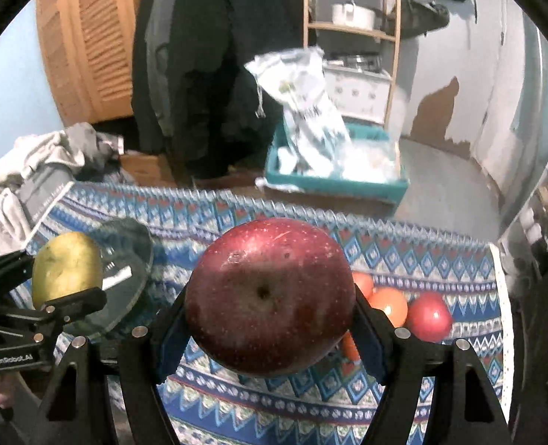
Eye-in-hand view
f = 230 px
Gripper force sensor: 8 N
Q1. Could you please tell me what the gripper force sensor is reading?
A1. The gripper force sensor is reading 8 N.

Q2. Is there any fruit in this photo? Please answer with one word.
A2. Yes

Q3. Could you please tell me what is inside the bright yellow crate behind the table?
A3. The crate is actually teal rather than yellow, and it holds what look like pale plastic bags.

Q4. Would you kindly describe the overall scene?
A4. A large, dark red, shiny round fruit sits in front of dark gripper jaws, above a table with a patterned covering. More round fruit in red, orange and yellow-green is nearby. Behind the table are hanging dark garments, a wooden shelf and a worn wall.

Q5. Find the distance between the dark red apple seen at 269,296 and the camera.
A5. 75mm

